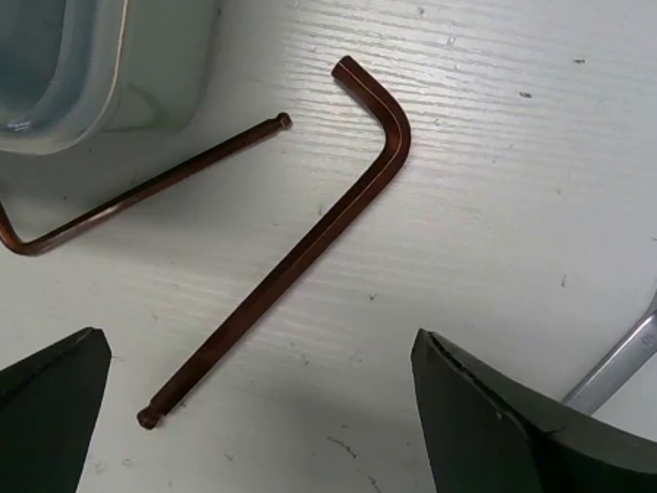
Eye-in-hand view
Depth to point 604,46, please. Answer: Looks like 224 millimeters.
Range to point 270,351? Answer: Depth: 248 millimeters.
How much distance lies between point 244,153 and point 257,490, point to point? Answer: Approximately 151 millimeters.
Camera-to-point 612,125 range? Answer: Close to 226 millimeters.
